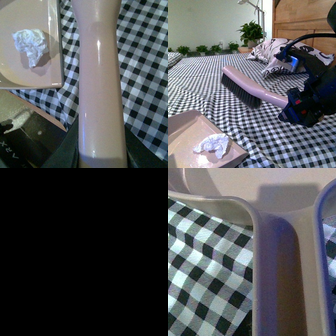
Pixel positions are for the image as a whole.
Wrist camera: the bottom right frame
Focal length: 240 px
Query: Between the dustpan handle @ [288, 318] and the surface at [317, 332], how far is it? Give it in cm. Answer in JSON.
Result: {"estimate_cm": 1.6}
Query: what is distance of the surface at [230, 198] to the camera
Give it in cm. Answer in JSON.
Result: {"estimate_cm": 10.7}
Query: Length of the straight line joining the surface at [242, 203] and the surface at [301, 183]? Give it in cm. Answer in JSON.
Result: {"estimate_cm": 8.8}
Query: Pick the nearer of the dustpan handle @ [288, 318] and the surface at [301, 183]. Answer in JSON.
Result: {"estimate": "dustpan handle @ [288, 318]"}
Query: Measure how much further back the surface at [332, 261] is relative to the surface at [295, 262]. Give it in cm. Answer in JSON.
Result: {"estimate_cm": 5.3}
